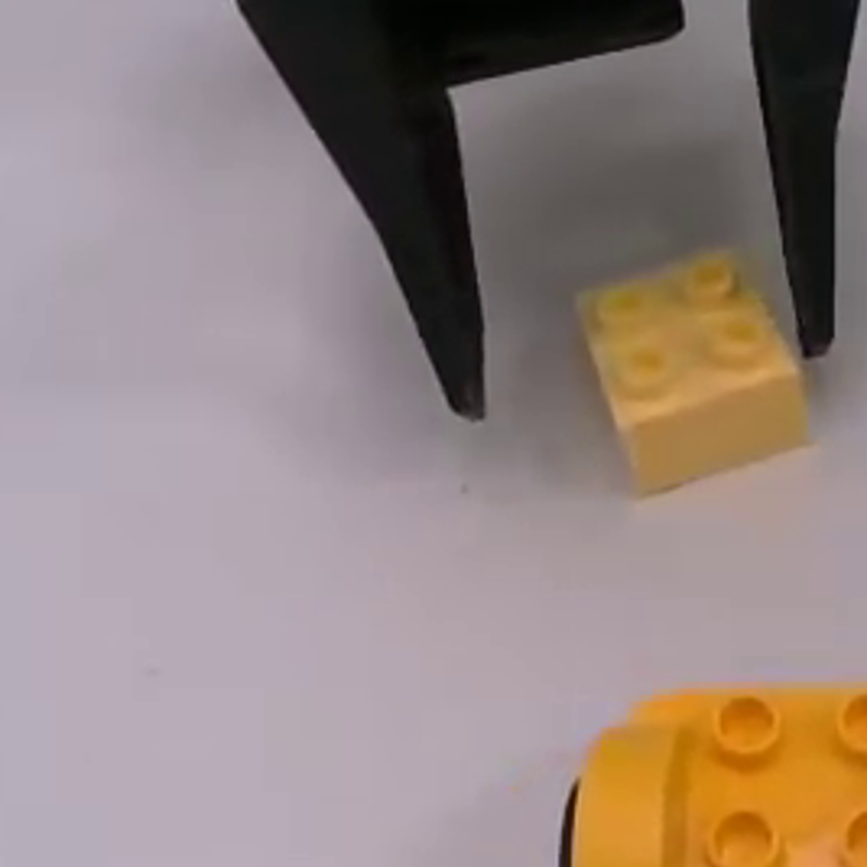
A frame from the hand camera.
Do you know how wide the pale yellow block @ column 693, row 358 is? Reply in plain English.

I'd say 3.2 centimetres.

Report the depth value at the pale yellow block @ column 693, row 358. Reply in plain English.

I'd say 21.9 centimetres.

